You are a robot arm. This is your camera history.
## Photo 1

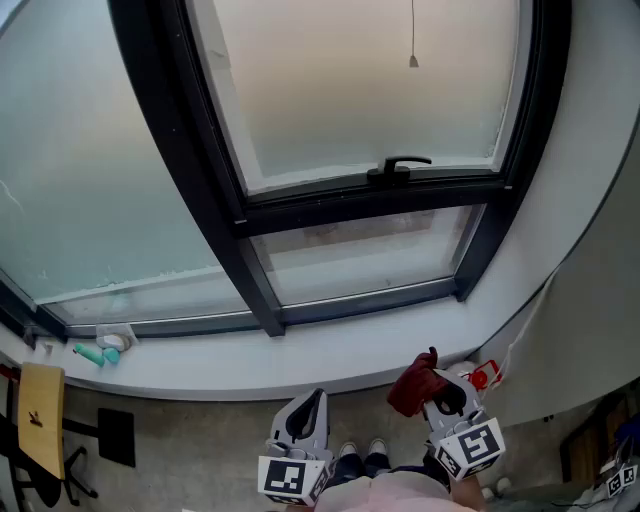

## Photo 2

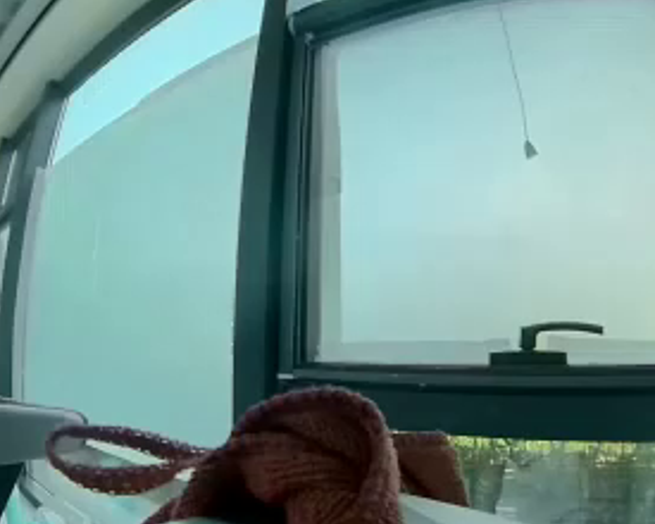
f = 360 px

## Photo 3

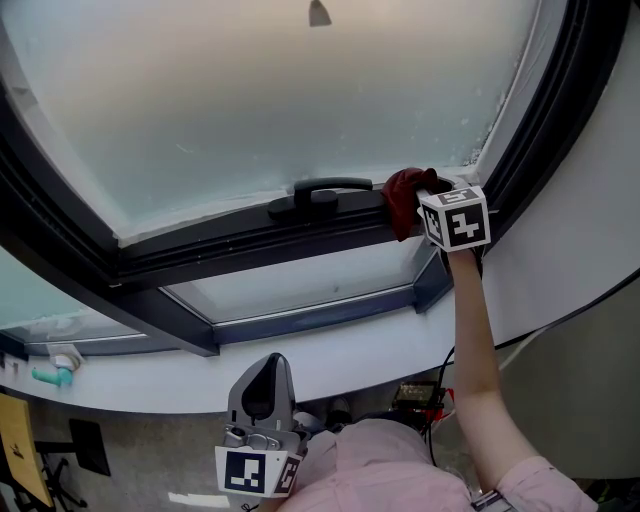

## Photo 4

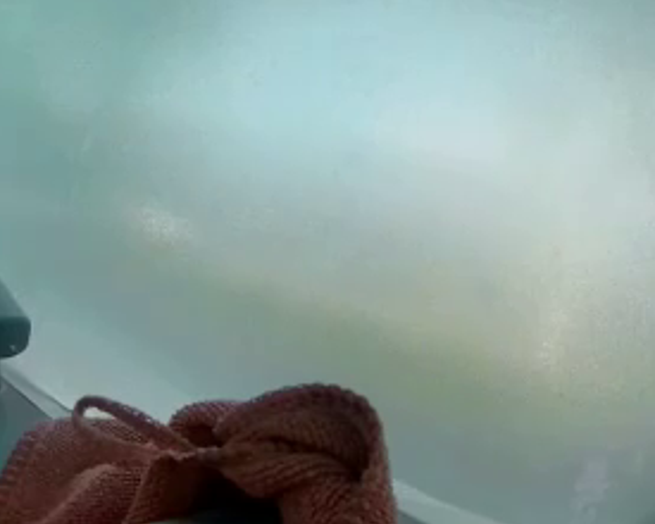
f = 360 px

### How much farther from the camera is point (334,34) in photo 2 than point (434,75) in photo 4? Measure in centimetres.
66.6 cm.

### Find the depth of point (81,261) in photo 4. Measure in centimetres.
13.8 cm.

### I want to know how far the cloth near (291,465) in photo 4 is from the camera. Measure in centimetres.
5.7 cm.

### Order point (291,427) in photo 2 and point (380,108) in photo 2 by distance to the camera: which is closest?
Point (291,427) in photo 2.

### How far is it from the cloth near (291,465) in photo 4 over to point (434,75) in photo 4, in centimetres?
11.5 cm.

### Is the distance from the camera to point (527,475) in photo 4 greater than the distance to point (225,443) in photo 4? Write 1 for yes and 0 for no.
1

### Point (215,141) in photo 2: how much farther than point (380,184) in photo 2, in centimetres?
27.2 cm.

